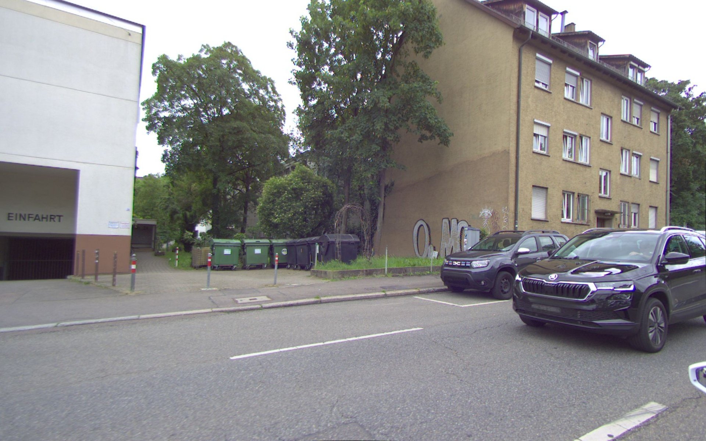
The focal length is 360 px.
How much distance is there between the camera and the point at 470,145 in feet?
55.5

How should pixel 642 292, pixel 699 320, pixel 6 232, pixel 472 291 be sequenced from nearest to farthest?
pixel 642 292 → pixel 699 320 → pixel 472 291 → pixel 6 232

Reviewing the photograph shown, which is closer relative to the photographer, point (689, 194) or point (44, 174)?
point (44, 174)

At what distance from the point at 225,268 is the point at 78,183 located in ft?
26.4

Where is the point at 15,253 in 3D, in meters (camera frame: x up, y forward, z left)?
(-1.49, 18.50, 17.36)

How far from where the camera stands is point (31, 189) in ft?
53.4

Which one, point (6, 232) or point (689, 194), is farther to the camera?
point (689, 194)

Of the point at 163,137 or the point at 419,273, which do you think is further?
the point at 163,137

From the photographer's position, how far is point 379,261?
40.8 ft

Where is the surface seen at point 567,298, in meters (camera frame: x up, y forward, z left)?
(-1.06, 5.26, -3.08)

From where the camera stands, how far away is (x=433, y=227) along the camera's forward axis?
18.8 meters

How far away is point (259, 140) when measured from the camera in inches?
1096

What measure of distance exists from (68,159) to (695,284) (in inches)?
732

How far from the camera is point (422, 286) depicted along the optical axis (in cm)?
1008

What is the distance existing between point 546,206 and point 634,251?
11958 millimetres

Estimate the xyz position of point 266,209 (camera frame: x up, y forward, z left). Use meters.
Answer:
(0.84, 22.86, 5.64)

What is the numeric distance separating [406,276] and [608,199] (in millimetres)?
14529

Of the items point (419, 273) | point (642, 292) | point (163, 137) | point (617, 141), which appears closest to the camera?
point (642, 292)

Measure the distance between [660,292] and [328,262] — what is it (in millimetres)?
8731

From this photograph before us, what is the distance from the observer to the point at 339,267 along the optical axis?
37.7 ft

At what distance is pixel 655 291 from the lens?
4.90m

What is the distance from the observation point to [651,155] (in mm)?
22004

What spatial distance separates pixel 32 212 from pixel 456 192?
19.5 metres
